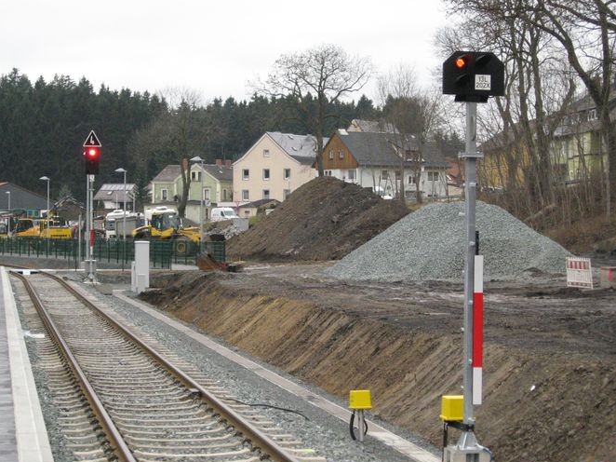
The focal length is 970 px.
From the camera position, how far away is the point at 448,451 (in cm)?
1020

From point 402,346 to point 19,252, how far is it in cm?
5641

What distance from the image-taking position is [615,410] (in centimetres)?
1083

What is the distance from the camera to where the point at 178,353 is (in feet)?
68.3

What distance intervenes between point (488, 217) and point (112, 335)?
60.9ft

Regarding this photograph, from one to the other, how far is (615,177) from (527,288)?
72.0 ft

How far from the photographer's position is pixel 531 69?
50783mm

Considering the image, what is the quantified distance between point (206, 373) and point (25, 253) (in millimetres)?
54073

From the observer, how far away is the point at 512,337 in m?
16.9

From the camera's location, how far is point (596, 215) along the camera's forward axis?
4958 centimetres

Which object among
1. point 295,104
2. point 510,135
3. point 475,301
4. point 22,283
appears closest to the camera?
point 475,301

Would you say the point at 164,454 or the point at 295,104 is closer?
the point at 164,454

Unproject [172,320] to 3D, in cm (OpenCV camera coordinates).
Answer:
(-421, 279, 3012)

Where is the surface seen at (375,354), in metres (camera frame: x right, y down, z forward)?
(1.27, 2.33, 18.32)

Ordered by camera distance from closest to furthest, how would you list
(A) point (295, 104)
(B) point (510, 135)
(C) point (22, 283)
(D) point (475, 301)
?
(D) point (475, 301) < (C) point (22, 283) < (B) point (510, 135) < (A) point (295, 104)

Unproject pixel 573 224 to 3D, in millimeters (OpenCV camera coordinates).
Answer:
(13605, -356, 49848)

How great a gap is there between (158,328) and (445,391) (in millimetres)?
13408

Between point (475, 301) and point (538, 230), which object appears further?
point (538, 230)

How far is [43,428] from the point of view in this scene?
1034 centimetres

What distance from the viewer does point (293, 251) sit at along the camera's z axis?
5630 cm

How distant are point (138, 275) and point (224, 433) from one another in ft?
95.9

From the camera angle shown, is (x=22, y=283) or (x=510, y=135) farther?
(x=510, y=135)

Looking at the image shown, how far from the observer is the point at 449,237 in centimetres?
3672
